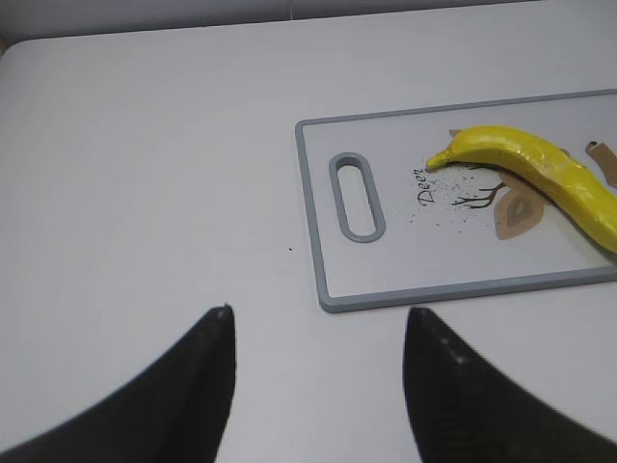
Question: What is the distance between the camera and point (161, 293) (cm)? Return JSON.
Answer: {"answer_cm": 38.7}

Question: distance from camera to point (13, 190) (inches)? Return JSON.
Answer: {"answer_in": 18.2}

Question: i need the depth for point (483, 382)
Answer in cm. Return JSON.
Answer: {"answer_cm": 8.3}

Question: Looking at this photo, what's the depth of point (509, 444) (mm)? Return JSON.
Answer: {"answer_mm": 65}

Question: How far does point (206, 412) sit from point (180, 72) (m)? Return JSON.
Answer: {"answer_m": 0.550}

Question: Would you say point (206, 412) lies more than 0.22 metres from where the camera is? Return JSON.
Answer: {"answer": false}

